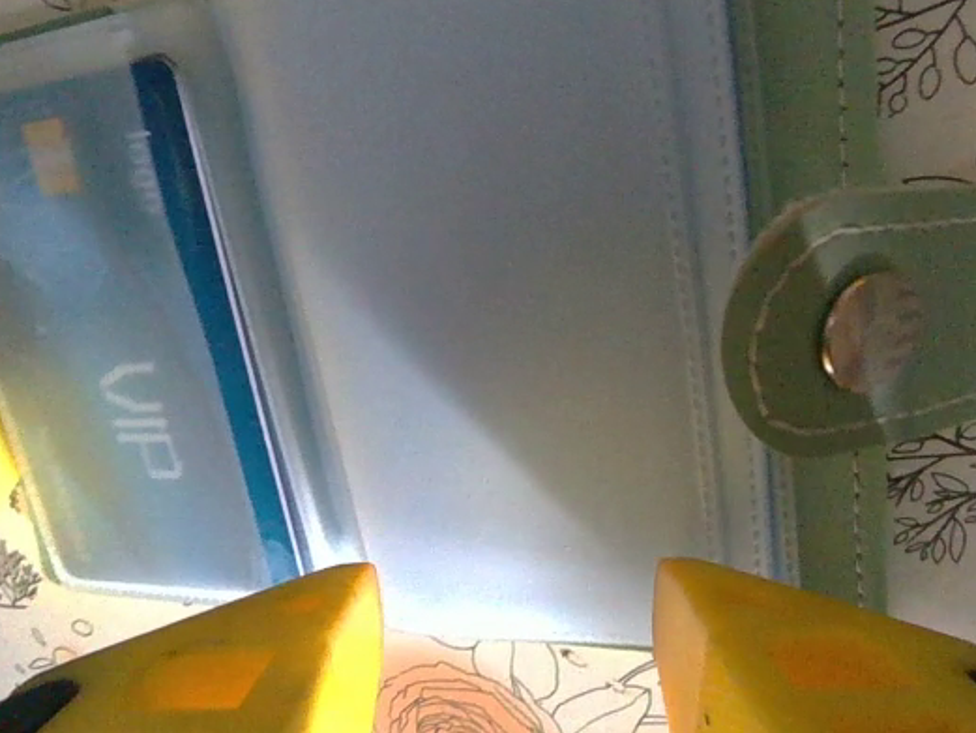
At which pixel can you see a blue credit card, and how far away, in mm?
column 92, row 359, 119 millimetres
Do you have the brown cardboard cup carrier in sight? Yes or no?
no
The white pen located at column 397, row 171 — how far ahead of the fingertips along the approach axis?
This photo doesn't show any white pen.
